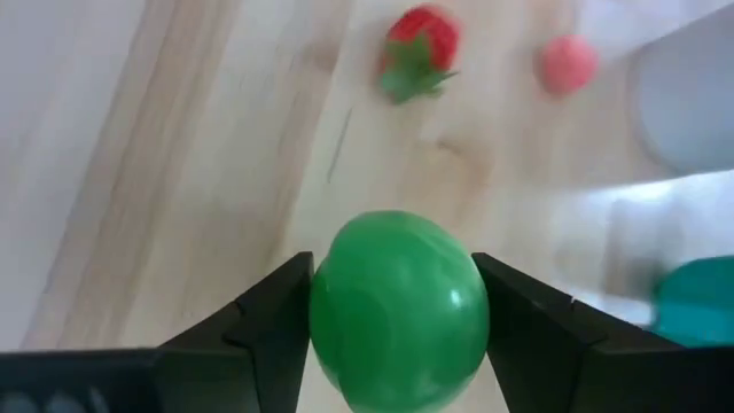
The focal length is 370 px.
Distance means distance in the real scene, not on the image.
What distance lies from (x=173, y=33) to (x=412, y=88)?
3.78 inches

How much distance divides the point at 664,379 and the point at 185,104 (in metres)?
0.153

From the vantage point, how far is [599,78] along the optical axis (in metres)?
0.221

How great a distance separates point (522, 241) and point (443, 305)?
129mm

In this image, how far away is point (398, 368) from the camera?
78mm

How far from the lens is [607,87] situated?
0.222 metres

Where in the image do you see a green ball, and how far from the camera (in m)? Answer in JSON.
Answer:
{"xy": [399, 309], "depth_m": 0.078}

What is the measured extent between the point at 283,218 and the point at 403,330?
3.37 inches

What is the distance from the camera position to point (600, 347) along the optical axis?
57 mm

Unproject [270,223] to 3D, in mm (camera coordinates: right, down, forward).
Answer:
(-38, 7, 148)

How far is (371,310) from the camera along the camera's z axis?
0.079 m

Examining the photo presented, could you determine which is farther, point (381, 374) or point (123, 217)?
point (123, 217)

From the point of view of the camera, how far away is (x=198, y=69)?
0.142 meters

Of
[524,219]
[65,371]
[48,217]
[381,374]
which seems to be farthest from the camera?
[524,219]

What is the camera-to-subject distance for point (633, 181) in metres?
0.223

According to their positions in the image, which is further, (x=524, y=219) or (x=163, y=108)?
(x=524, y=219)

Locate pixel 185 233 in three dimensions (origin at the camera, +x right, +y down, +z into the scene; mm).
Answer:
(-66, 10, 136)

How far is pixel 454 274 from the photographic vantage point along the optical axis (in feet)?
0.270
